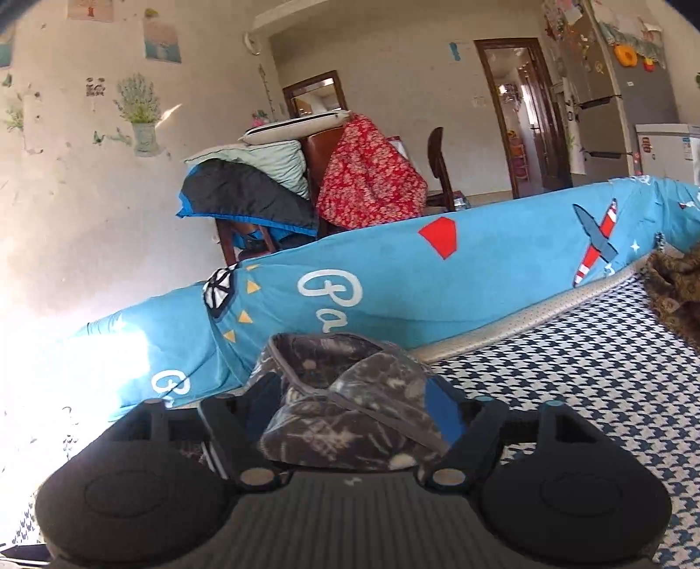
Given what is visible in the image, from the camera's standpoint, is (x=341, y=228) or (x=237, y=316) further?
(x=341, y=228)

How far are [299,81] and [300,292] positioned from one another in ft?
12.643

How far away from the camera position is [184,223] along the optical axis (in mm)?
1361

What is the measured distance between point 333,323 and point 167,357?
26.5 cm

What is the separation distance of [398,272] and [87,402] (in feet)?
1.993

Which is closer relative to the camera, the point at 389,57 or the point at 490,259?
the point at 490,259

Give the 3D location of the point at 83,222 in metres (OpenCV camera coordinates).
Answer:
(-0.958, -0.292, 0.847)

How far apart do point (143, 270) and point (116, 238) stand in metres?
0.183

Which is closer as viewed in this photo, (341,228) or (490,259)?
(490,259)

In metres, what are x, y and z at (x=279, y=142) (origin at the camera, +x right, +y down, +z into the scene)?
(-0.276, -0.621, 1.125)

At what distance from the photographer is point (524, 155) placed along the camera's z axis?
3.360 meters

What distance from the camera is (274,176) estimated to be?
3.904ft

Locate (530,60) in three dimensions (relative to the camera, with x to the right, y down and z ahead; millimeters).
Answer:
(2168, -2945, 2661)

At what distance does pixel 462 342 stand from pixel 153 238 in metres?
1.284

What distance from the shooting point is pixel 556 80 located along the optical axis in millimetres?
2545

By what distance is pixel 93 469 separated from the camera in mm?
45

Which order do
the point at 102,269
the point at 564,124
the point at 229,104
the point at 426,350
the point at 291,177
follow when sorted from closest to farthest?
the point at 426,350 < the point at 102,269 < the point at 291,177 < the point at 229,104 < the point at 564,124

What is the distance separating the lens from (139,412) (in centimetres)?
7.5

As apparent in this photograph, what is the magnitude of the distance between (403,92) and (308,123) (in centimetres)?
275.0

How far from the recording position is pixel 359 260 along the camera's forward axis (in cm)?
44.0

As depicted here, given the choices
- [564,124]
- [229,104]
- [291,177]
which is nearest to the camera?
[291,177]

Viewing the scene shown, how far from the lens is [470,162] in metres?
3.290

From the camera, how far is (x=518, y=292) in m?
0.446
